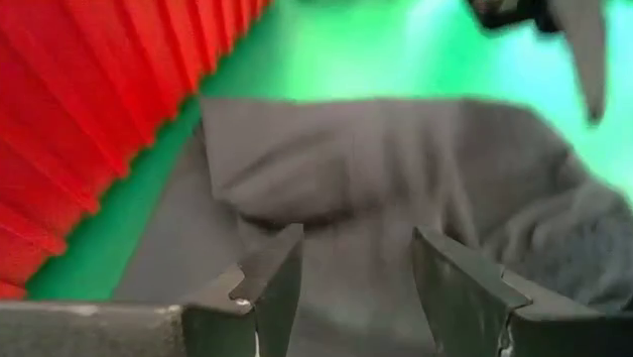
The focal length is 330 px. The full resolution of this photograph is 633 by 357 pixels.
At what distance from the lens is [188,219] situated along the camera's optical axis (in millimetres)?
249

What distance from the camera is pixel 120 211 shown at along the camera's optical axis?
0.825ft

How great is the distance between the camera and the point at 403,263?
9.12 inches

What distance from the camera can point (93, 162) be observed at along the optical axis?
0.720 feet

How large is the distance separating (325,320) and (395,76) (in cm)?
26.4

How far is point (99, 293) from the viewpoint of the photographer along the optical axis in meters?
0.22

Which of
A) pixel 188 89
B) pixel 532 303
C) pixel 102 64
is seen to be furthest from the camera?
pixel 188 89

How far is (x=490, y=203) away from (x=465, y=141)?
57 millimetres

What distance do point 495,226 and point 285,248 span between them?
22.2 cm

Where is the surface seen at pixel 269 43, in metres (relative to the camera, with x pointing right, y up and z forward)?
(-0.054, 0.154, 0.375)

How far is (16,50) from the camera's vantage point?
0.487 feet

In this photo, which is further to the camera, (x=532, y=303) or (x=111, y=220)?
(x=111, y=220)

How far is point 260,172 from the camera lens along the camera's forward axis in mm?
254

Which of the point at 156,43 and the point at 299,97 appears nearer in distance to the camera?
the point at 156,43

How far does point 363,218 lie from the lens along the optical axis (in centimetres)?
25.0

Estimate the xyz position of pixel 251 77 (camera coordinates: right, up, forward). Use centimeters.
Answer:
(-6.8, 10.6, 34.2)

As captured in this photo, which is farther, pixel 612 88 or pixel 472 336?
pixel 612 88

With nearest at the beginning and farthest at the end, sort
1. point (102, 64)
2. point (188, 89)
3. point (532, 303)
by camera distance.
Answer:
point (532, 303)
point (102, 64)
point (188, 89)

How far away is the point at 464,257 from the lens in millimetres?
78

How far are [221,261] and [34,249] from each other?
112mm

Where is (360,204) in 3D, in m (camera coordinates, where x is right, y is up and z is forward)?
(0.034, -0.020, 0.251)

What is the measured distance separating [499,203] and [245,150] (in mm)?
207

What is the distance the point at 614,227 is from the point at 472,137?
124 millimetres
